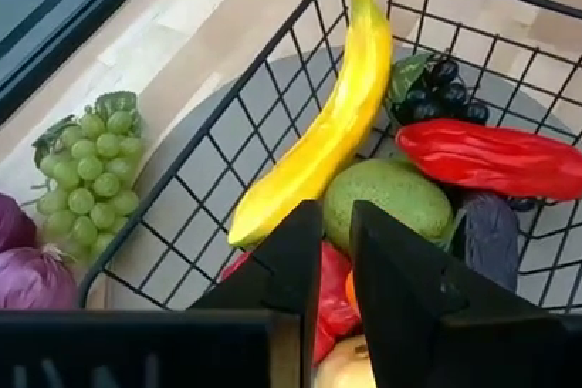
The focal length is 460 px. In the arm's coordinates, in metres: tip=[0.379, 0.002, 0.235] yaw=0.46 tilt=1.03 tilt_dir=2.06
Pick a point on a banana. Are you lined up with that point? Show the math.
Banana: at (324, 121)
Spot straight below the gripper: (326, 380)
Offset right in the picture: about 0.004 m
Offset up in the picture: about 0.150 m
Picture right, in the arm's axes = (cos(yaw), sin(yaw)) = (cos(0.46), sin(0.46)) = (0.896, 0.444)
Picture up, in the arm's axes = (-sin(yaw), cos(yaw)) = (-0.444, 0.896)
Move = offset right * picture right + offset up * picture up = 0.004 * (0.896, 0.444) + 0.150 * (-0.444, 0.896) = (-0.063, 0.136) m
Goal = tip + move = (0.379, 0.002) + (-0.063, 0.136) = (0.316, 0.138) m
Length of the move = sqrt((-0.063)^2 + 0.136^2) = 0.150 m
Lined up (within 0.02 m)? 0.150 >= 0.02, so no
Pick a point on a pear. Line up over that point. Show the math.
Pear: at (388, 195)
Spot straight below the gripper: (326, 380)
Offset right in the picture: about 0.039 m
Offset up in the picture: about 0.092 m
Picture right, in the arm's axes = (cos(yaw), sin(yaw)) = (cos(0.46), sin(0.46)) = (0.896, 0.444)
Picture up, in the arm's axes = (-sin(yaw), cos(yaw)) = (-0.444, 0.896)
Move = offset right * picture right + offset up * picture up = 0.039 * (0.896, 0.444) + 0.092 * (-0.444, 0.896) = (-0.006, 0.100) m
Goal = tip + move = (0.379, 0.002) + (-0.006, 0.100) = (0.373, 0.102) m
Length of the move = sqrt((-0.006)^2 + 0.100^2) = 0.100 m
Lined up before the move (within 0.02 m)? 0.100 >= 0.02, so no
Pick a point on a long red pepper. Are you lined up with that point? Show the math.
Long red pepper: at (496, 158)
Spot straight below the gripper: (326, 380)
Offset right in the picture: about 0.105 m
Offset up in the picture: about 0.112 m
Picture right, in the arm's axes = (cos(yaw), sin(yaw)) = (cos(0.46), sin(0.46)) = (0.896, 0.444)
Picture up, in the arm's axes = (-sin(yaw), cos(yaw)) = (-0.444, 0.896)
Move = offset right * picture right + offset up * picture up = 0.105 * (0.896, 0.444) + 0.112 * (-0.444, 0.896) = (0.044, 0.147) m
Goal = tip + move = (0.379, 0.002) + (0.044, 0.147) = (0.423, 0.149) m
Length of the move = sqrt(0.044^2 + 0.147^2) = 0.153 m
Lined up (within 0.02 m)? 0.153 >= 0.02, so no
